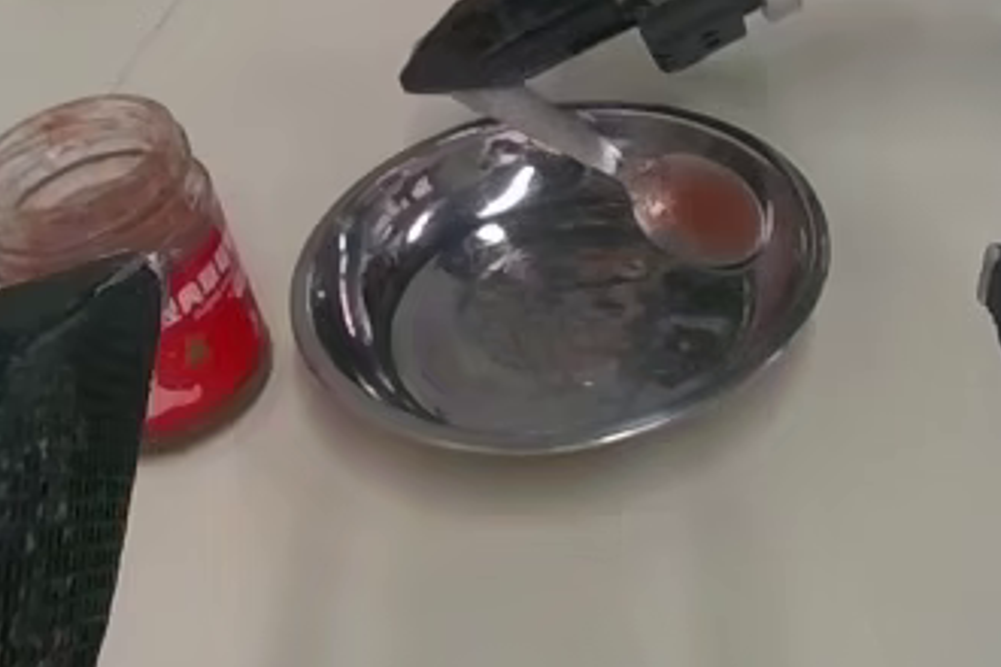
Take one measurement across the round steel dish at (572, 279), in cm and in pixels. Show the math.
True size ≈ 13.6 cm
Edge pixels: (296, 324), (826, 238)
Size in pixels = √((826 - 296)² + (324 - 238)²) = 537 px
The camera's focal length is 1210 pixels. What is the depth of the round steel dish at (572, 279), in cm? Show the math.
Distance = focal length · true size / size in pixels = 1210 · 13.6 / 537 = 30.6 cm
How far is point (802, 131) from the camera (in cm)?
37.6
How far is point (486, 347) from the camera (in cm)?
31.6
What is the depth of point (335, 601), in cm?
26.4
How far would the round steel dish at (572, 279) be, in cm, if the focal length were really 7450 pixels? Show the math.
Distance = focal length · true size / size in pixels = 7450 · 13.6 / 537 = 188.7 cm
